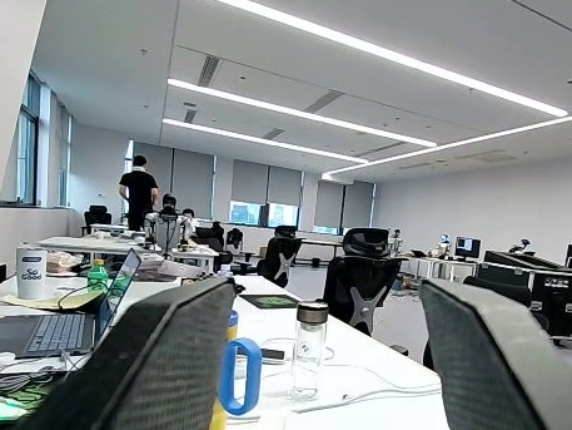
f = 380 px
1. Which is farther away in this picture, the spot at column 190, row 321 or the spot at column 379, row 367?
The spot at column 379, row 367
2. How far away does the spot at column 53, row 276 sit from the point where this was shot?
170.5 centimeters
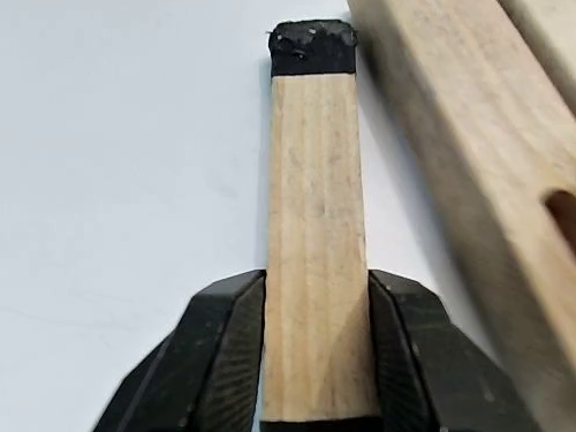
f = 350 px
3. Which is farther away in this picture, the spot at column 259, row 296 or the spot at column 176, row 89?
The spot at column 176, row 89
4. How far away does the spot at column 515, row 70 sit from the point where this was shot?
9.7 centimeters
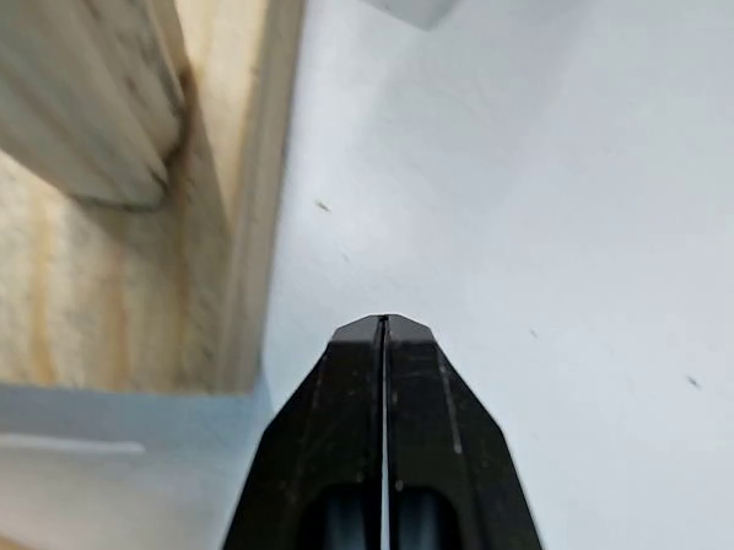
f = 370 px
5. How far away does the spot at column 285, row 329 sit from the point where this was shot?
9.3 centimeters
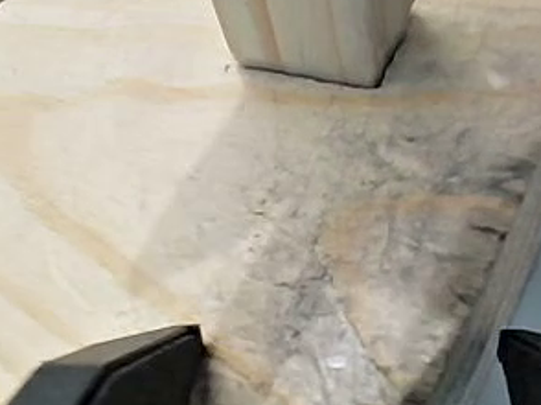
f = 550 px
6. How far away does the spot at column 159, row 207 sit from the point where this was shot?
12.0 centimeters
